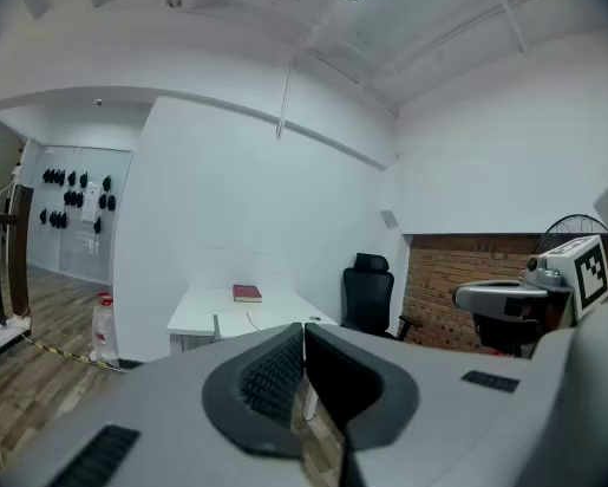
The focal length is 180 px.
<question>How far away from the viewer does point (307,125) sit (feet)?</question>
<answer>Approximately 4 feet</answer>
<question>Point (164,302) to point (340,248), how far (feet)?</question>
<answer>Approximately 5 feet</answer>
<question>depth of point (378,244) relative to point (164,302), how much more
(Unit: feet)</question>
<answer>Approximately 3 feet</answer>
